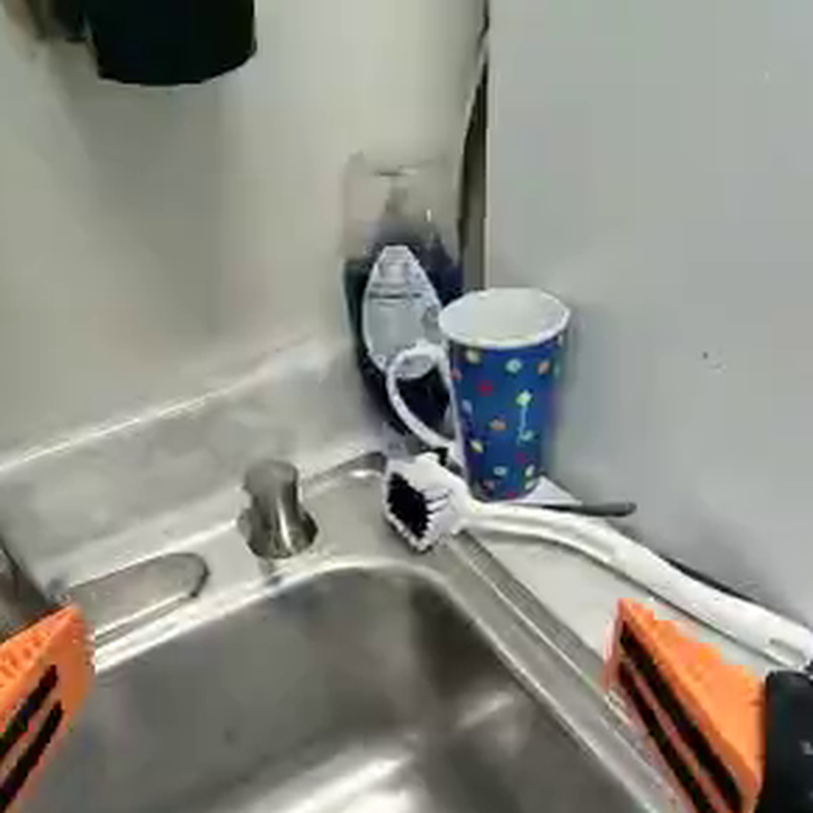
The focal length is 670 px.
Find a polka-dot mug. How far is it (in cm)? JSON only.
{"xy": [504, 392], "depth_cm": 45.2}
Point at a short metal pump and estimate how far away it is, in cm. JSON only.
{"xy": [277, 515], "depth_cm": 48.6}
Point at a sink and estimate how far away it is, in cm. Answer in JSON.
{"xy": [347, 806], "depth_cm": 54.3}
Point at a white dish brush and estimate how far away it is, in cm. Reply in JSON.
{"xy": [655, 565], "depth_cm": 42.4}
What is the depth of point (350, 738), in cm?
55.5
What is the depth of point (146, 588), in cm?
48.0
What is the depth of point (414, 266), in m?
0.477
